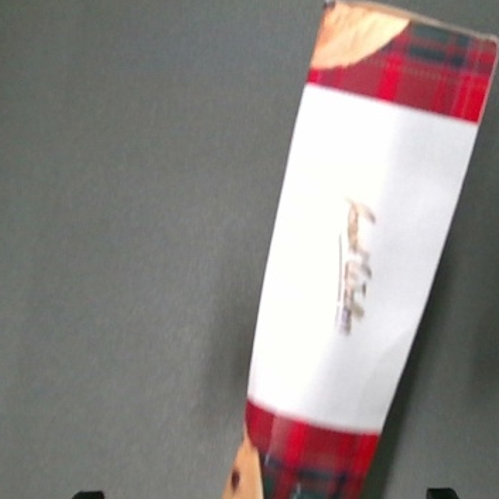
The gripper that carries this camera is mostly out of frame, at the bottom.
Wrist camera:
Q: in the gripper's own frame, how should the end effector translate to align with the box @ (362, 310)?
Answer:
To aim the arm at the box @ (362, 310), jog it 27 mm right and 57 mm up.
